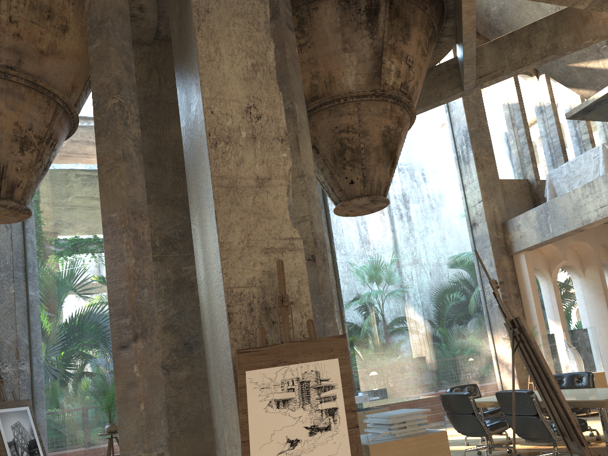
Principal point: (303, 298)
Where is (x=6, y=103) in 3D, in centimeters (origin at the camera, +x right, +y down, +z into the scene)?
(-317, -208, 555)

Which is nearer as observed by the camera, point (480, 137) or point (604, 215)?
point (604, 215)

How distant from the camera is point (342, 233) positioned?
169 feet

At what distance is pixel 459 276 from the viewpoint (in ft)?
173

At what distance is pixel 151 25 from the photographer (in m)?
7.15

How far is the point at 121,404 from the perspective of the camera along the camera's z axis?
185 inches

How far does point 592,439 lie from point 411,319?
43.3 meters

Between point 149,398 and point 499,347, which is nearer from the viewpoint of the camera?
point 149,398

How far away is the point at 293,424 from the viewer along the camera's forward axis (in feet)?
9.97

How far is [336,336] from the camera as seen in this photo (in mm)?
3212

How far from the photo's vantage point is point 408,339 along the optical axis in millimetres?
51206

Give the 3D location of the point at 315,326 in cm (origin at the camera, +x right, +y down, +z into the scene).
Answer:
(12, 29, 537)

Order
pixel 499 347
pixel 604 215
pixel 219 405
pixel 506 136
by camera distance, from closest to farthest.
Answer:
1. pixel 219 405
2. pixel 604 215
3. pixel 499 347
4. pixel 506 136

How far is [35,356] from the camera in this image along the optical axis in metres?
31.9

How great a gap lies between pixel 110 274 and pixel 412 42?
507cm

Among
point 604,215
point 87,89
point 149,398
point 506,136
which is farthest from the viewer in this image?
point 506,136

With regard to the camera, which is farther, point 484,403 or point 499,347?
point 499,347

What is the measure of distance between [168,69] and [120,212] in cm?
368

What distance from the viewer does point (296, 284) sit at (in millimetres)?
3766

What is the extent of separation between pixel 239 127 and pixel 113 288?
2012 millimetres

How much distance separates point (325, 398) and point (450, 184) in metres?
56.4

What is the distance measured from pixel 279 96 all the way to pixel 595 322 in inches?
406

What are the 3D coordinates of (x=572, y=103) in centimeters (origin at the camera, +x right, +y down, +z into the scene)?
(661, -481, 1283)
